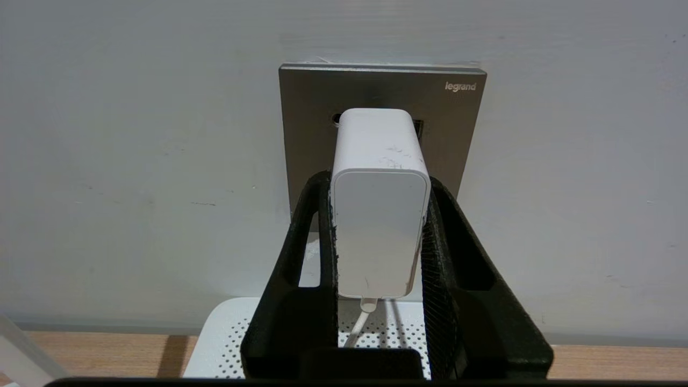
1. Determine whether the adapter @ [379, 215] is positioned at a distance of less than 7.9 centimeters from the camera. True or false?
False.
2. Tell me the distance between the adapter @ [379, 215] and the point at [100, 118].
Somewhere around 14.4 centimeters.
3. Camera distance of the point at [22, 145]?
I'd say 17.3 centimeters.
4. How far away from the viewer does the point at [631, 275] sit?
Somewhere near 21.6 centimeters.
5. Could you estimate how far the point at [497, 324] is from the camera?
Around 7.2 centimeters.
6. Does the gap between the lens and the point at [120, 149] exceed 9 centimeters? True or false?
True.
